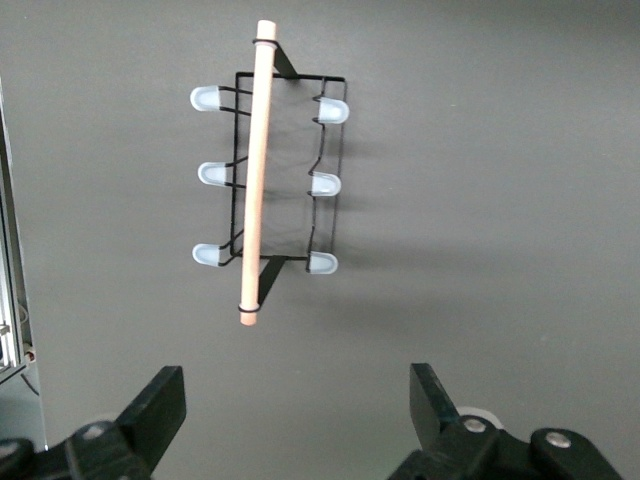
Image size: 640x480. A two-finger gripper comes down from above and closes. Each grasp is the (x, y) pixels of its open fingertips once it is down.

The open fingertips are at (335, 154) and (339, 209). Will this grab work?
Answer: Yes

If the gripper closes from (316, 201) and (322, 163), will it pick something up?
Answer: Yes

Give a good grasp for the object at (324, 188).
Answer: [[301, 175], [348, 191]]

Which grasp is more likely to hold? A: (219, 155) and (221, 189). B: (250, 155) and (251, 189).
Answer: A

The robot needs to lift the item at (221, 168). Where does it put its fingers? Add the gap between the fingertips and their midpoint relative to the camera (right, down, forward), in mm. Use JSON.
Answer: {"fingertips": [[224, 150], [224, 193]], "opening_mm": 41, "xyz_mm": [-94, -69, 371]}

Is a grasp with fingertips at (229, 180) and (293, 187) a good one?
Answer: Yes

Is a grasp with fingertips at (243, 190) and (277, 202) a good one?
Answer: Yes

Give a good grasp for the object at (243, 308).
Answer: [[242, 181], [280, 185]]

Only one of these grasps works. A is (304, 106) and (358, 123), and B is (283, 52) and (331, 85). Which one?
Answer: A

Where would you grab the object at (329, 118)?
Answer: [[327, 139], [336, 91]]

